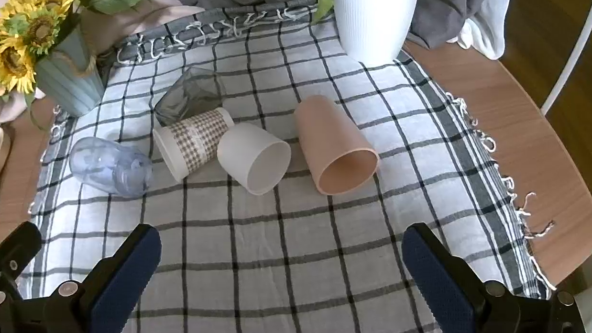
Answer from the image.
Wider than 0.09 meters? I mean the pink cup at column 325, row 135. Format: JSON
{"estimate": false}
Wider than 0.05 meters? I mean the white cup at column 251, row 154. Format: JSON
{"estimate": true}
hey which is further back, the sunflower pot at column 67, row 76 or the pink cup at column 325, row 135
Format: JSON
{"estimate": "sunflower pot"}
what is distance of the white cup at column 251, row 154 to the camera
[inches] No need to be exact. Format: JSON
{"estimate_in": 12}
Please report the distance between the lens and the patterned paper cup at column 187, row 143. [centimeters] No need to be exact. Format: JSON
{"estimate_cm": 33}
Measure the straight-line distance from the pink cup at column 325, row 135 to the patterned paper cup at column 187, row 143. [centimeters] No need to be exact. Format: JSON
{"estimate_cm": 16}
